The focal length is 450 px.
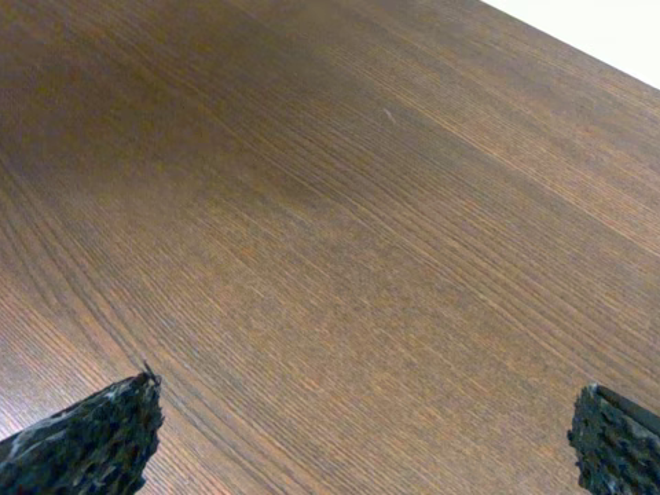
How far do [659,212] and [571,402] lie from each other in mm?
160

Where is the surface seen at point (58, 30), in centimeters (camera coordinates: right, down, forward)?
(-24.1, -19.4, 42.2)

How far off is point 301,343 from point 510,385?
13.1 cm

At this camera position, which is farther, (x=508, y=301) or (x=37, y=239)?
(x=37, y=239)

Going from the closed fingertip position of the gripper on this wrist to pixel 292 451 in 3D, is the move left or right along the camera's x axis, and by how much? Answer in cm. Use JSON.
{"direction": "left", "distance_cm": 3.0}

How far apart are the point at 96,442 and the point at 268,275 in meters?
0.23

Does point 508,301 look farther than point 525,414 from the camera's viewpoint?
Yes

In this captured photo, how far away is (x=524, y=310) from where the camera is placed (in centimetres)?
28.1

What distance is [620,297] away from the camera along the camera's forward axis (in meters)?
0.28

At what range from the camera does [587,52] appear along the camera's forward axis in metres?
0.37

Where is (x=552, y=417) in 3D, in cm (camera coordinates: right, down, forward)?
(13.2, 10.1, 25.2)

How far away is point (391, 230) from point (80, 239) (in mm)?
216

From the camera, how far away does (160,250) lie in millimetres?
319

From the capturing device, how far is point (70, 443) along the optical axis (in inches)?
2.87

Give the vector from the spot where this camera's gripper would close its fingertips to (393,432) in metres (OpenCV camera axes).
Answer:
(0.029, 0.074, 0.162)

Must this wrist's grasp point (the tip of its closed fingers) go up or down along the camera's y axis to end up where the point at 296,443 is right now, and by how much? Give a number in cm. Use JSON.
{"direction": "down", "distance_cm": 7.9}

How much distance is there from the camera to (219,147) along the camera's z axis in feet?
1.16

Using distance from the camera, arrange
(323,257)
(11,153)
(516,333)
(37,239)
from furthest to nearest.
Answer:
(11,153), (37,239), (323,257), (516,333)

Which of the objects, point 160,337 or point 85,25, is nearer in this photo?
point 160,337

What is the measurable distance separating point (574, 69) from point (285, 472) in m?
0.38

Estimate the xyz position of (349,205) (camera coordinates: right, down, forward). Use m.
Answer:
(0.015, -0.030, 0.324)

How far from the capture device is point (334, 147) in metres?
0.35

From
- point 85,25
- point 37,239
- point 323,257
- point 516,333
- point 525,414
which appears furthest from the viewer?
point 85,25

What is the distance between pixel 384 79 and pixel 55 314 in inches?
11.71

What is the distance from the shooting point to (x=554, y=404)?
25.5 centimetres

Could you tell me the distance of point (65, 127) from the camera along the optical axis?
1.221 feet

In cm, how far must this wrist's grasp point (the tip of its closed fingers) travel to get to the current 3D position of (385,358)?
18.6
